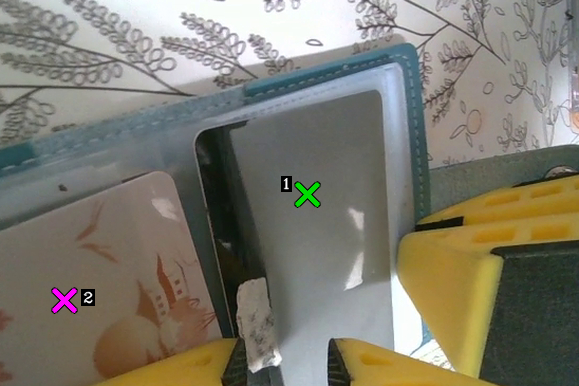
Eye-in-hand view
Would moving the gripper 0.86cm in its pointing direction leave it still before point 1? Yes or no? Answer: yes
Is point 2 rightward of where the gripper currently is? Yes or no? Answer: no
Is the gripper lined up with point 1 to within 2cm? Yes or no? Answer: no
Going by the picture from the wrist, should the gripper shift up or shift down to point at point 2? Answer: up
